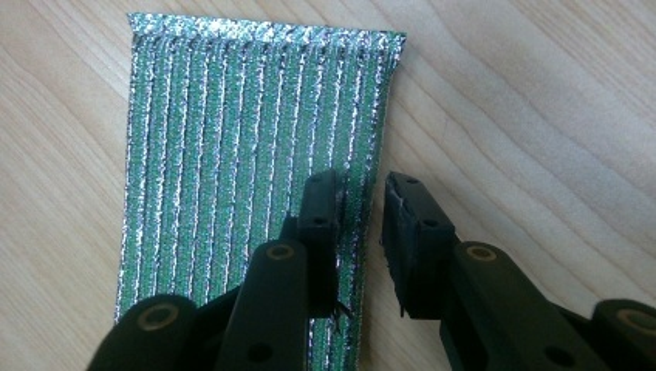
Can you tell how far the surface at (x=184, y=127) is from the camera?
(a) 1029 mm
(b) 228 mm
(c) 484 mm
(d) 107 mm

(d)

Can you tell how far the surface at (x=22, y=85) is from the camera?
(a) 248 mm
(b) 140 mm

(b)

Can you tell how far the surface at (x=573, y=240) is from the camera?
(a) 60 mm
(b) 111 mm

(b)

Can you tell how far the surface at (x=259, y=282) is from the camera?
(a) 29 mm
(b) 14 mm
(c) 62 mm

(c)

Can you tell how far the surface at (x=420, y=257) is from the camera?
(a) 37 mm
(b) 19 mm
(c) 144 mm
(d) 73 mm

(d)

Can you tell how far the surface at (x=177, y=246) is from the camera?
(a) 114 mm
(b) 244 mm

(a)

